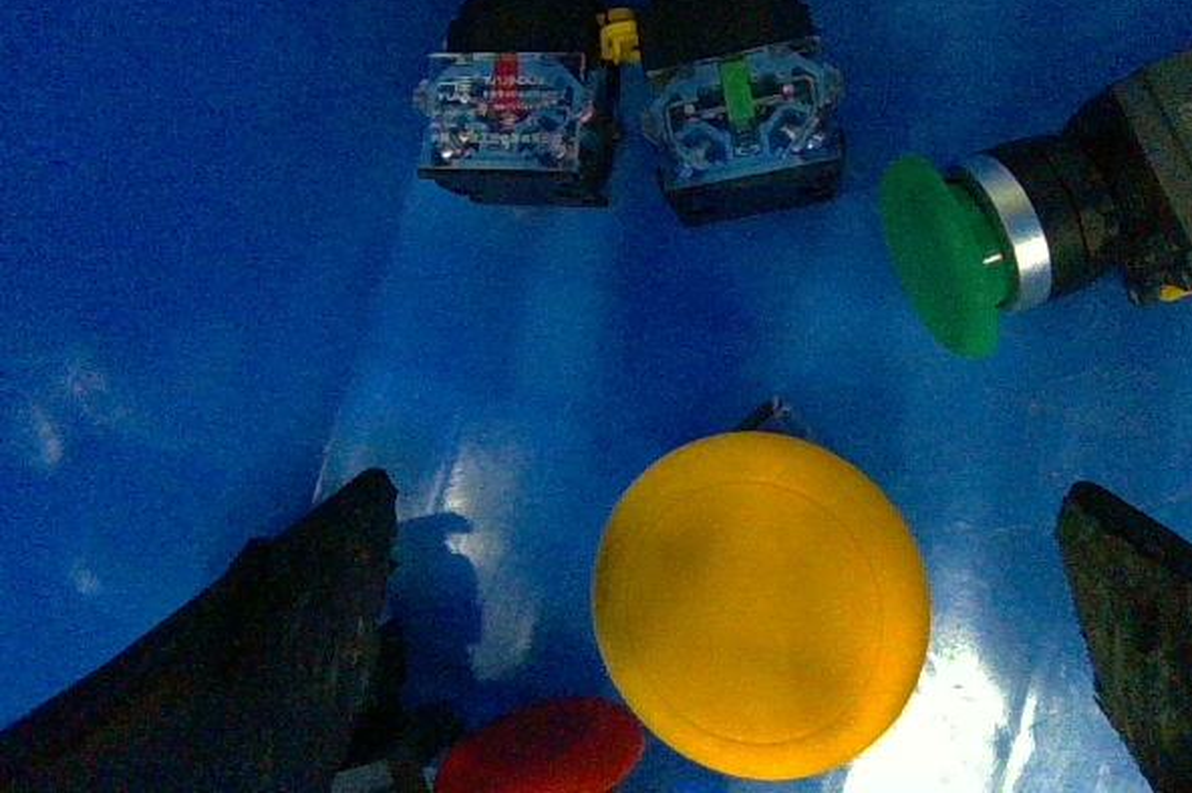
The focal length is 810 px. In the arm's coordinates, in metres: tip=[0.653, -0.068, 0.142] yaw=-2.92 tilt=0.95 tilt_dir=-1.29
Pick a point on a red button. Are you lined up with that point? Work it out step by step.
Red button: pixel (542, 749)
Going straight down, the gripper lands at: (714, 486)
Gap right in the picture ≈ -0.030 m
Gap up in the picture ≈ -0.034 m
Picture right, in the arm's axes = (cos(yaw), sin(yaw)) = (cos(-2.92), sin(-2.92)) = (-0.976, -0.220)
Picture up, in the arm's axes = (-sin(yaw), cos(yaw)) = (0.220, -0.976)
Move = gap right * picture right + gap up * picture up = -0.030 * (-0.976, -0.220) + (-0.034) * (0.220, -0.976) = (0.022, 0.040) m
New position = tip + move = (0.653, -0.068) + (0.022, 0.040) = (0.675, -0.028) m
Distance to move = sqrt(0.022^2 + 0.040^2) = 0.046 m
Lined up (within 0.02 m)? 0.046 >= 0.02, so no
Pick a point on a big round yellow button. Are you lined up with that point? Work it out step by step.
Big round yellow button: pixel (762, 610)
Going straight down, the gripper lands at: (714, 486)
Gap right in the picture ≈ 0.005 m
Gap up in the picture ≈ -0.015 m
Picture right, in the arm's axes = (cos(yaw), sin(yaw)) = (cos(-2.92), sin(-2.92)) = (-0.976, -0.220)
Picture up, in the arm's axes = (-sin(yaw), cos(yaw)) = (0.220, -0.976)
Move = gap right * picture right + gap up * picture up = 0.005 * (-0.976, -0.220) + (-0.015) * (0.220, -0.976) = (-0.008, 0.014) m
New position = tip + move = (0.653, -0.068) + (-0.008, 0.014) = (0.645, -0.054) m
Distance to move = sqrt((-0.008)^2 + 0.014^2) = 0.016 m
Lined up (within 0.02 m)? 0.016 < 0.02, so yes
